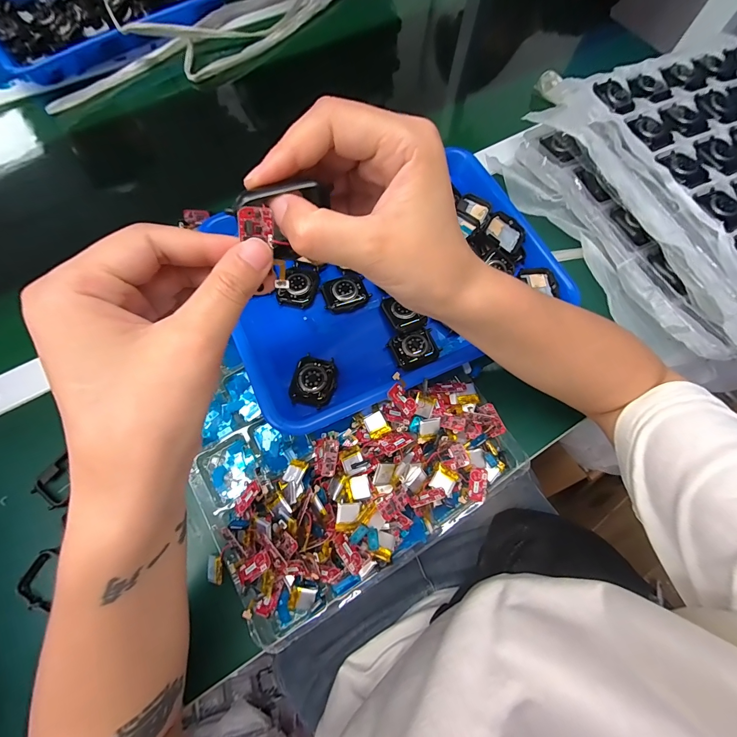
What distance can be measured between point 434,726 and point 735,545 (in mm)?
192

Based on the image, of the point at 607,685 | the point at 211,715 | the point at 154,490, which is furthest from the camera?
the point at 211,715

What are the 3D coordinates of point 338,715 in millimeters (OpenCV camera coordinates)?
(-31, 365, 362)

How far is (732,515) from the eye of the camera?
18.5 centimetres

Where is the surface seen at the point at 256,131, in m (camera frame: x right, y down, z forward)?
(-0.235, -0.497, 0.724)

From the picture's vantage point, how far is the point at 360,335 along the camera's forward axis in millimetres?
329

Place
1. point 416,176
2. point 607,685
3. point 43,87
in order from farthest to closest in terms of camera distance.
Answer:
point 43,87, point 607,685, point 416,176

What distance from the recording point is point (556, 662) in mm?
209

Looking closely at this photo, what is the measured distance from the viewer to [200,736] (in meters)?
0.618

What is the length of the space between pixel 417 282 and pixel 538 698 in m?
0.251

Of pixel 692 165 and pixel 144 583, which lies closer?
pixel 144 583

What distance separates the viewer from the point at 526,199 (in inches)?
15.82

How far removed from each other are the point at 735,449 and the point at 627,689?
0.146 meters

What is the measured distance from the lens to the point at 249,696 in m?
0.647

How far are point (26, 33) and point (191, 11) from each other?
0.725ft

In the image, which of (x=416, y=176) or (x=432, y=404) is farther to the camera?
(x=432, y=404)

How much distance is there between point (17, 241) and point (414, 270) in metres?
1.825

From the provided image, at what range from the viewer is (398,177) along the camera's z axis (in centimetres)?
15.0

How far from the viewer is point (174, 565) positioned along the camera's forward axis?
7.10 inches

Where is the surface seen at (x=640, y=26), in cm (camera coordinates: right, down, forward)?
(62.3, -78.3, 78.9)

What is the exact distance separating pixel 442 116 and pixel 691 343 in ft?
2.684

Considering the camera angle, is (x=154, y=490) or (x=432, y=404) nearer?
(x=154, y=490)

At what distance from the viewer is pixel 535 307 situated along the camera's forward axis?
0.677 ft
